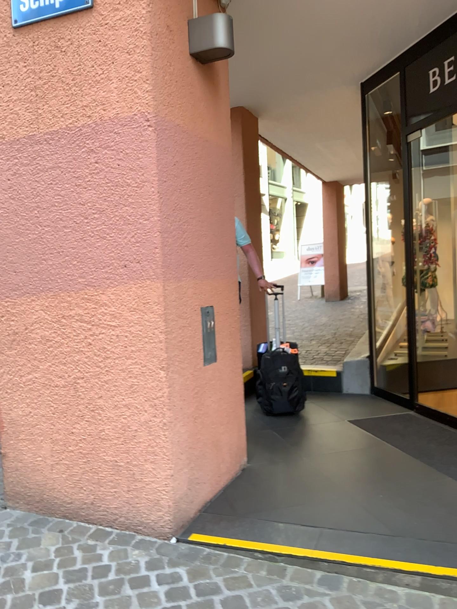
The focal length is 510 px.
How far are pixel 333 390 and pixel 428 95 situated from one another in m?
2.68

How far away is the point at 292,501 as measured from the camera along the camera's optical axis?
2.55 metres

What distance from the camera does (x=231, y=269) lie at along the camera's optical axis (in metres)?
3.01

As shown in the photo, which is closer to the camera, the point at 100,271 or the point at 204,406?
the point at 100,271

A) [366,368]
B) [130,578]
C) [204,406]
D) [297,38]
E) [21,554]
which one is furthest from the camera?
[366,368]

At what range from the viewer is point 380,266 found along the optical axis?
446cm

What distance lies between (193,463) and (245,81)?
351 centimetres

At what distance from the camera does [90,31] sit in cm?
229

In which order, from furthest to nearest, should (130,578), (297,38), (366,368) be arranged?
(366,368), (297,38), (130,578)

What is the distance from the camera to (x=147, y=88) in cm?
222

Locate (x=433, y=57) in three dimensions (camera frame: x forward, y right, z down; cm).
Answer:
(361, 144, -173)

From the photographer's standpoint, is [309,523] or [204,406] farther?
[204,406]

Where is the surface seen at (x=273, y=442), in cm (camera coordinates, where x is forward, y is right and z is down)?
(346, 30, 95)

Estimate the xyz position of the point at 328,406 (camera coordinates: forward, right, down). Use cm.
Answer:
(442, 86, 90)

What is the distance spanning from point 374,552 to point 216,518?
0.73 m

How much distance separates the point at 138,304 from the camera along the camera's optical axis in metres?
2.29

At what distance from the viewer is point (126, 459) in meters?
2.36

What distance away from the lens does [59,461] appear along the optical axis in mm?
2494

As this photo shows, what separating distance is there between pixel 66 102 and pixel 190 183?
0.67 metres

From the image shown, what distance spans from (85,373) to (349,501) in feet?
4.69

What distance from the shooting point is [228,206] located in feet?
9.64

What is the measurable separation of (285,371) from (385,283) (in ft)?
3.97

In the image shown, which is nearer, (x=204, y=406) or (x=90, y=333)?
(x=90, y=333)
